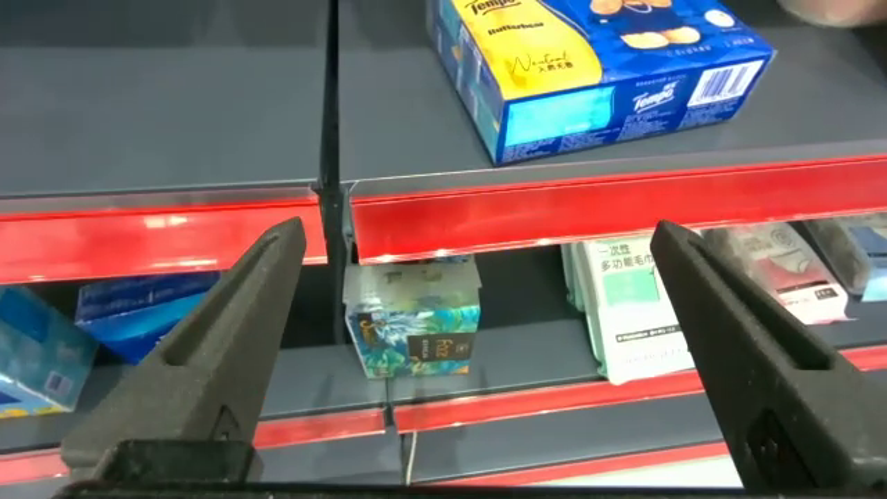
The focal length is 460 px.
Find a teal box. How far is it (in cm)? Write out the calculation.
Location: (410, 300)
Edges: (347, 323), (478, 315)
Size in the image = √((478 - 347)² + (323 - 315)²) = 131 px
Real size ≈ 13.1 cm
Depth = focal length · real size / size in the image = 460 · 13.1 / 131 = 46.0 cm
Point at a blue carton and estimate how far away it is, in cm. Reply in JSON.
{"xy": [580, 74], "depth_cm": 21.6}
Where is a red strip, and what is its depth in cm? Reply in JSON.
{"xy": [503, 216], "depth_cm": 25.4}
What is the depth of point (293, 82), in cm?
28.7
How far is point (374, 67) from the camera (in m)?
0.299
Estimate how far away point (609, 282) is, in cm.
60.3
